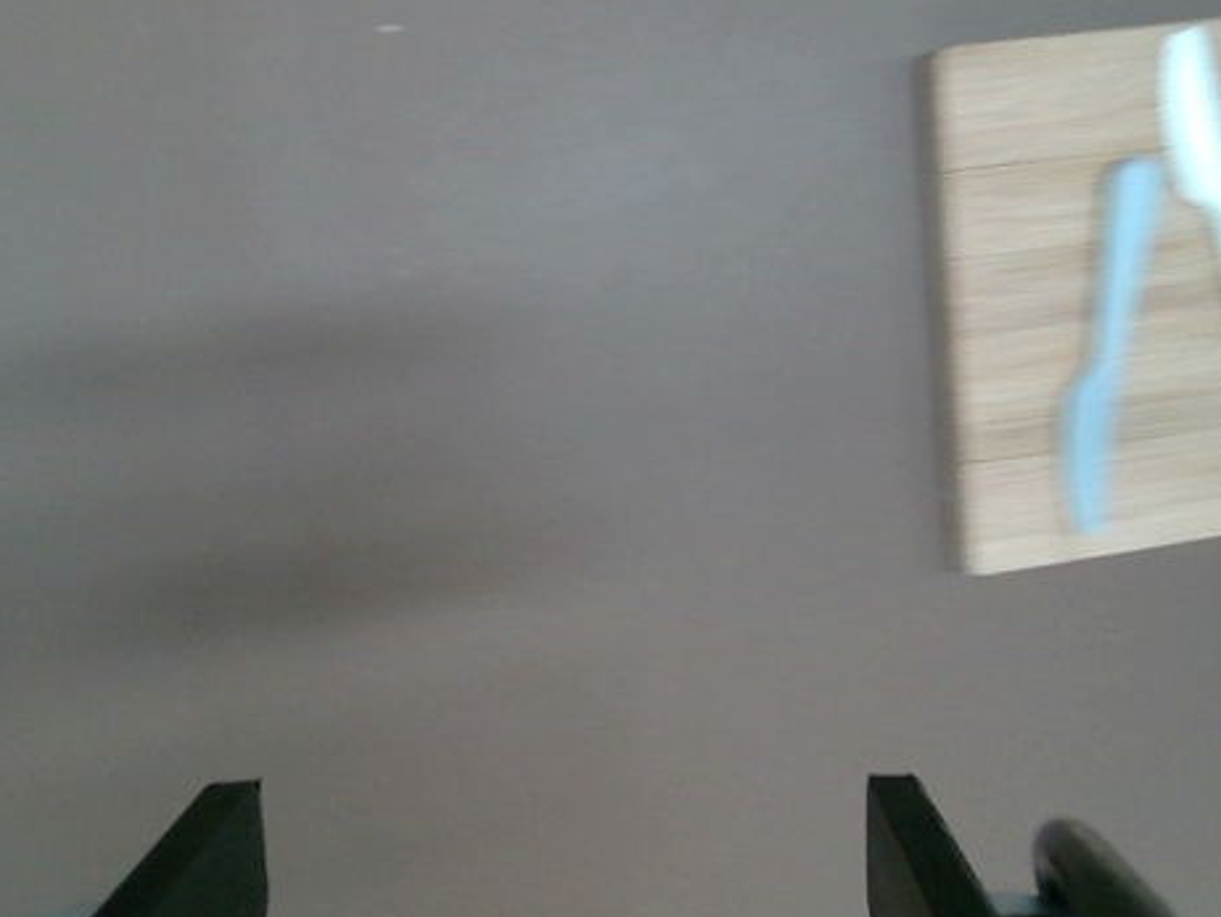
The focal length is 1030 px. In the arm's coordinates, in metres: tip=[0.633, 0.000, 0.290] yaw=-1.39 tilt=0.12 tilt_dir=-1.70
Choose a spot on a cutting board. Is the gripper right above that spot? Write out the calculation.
Cutting board: at (1217, 455)
Spot straight below the gripper: (525, 457)
Gap right in the picture: about 0.329 m
Gap up in the picture: about -0.009 m
Picture right, in the arm's axes = (cos(yaw), sin(yaw)) = (cos(-1.39), sin(-1.39)) = (0.180, -0.984)
Picture up, in the arm's axes = (-sin(yaw), cos(yaw)) = (0.984, 0.180)
Move = gap right * picture right + gap up * picture up = 0.329 * (0.180, -0.984) + (-0.009) * (0.984, 0.180) = (0.050, -0.325) m
Target = tip + move = (0.633, 0.000) + (0.050, -0.325) = (0.683, -0.325) m
Length of the move = sqrt(0.050^2 + (-0.325)^2) = 0.329 m
Lined up (within 0.02 m)? 0.329 >= 0.02, so no
